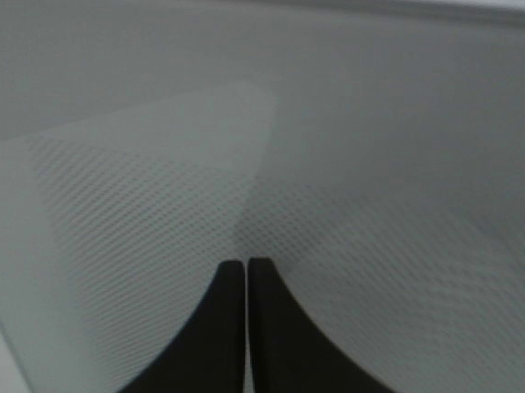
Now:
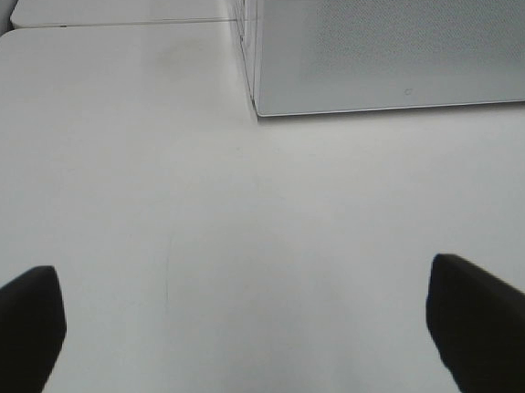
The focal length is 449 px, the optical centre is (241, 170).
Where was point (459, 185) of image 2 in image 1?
out of view
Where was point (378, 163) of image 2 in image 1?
out of view
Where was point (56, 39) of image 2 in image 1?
out of view
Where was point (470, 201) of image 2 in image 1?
out of view
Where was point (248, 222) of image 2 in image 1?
out of view
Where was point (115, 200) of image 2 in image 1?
out of view
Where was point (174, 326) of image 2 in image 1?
out of view
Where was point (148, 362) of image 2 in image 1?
out of view
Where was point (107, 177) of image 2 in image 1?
out of view
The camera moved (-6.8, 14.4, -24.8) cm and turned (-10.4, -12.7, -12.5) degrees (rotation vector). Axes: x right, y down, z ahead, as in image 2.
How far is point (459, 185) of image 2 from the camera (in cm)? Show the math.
Same point in image 1: out of view, so can't triangulate
Depth ≈ 48.3 cm
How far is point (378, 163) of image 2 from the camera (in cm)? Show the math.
Same point in image 1: out of view, so can't triangulate
Depth ≈ 50.3 cm
